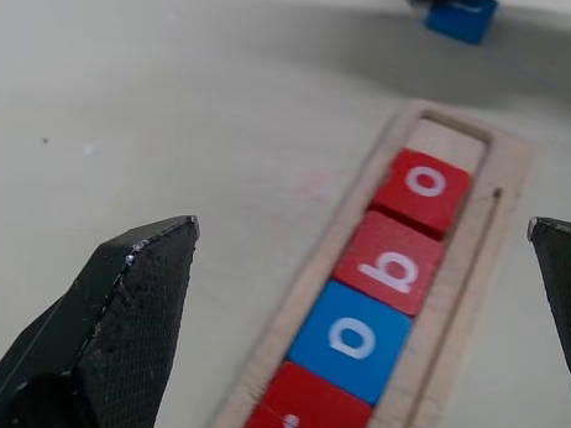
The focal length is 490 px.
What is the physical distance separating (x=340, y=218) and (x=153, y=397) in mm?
116

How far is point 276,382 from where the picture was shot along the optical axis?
0.150 metres

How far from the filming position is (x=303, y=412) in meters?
0.146

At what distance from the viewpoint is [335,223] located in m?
0.185

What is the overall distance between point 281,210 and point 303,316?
46mm

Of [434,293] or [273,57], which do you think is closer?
[434,293]

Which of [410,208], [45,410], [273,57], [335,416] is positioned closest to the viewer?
[45,410]

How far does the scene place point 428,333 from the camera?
0.528 feet

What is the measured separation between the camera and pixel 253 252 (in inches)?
7.18

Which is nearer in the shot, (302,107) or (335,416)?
(335,416)

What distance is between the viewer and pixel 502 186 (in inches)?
7.54

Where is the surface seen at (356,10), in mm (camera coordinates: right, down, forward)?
(38, -108, 254)

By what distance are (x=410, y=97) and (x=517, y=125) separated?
4.9cm

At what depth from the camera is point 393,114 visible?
0.709 ft

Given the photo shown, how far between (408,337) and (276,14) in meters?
0.178

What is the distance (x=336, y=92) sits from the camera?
224 millimetres

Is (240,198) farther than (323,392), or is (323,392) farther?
(240,198)

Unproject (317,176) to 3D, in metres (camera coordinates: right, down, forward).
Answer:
(0.013, -0.016, 0.200)

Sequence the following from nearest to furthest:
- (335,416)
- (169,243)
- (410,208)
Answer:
(169,243) → (335,416) → (410,208)

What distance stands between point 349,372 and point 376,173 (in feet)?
0.270

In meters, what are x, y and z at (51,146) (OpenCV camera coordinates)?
(-0.098, -0.028, 0.209)

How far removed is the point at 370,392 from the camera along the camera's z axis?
148 mm

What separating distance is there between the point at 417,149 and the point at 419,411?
10.5cm
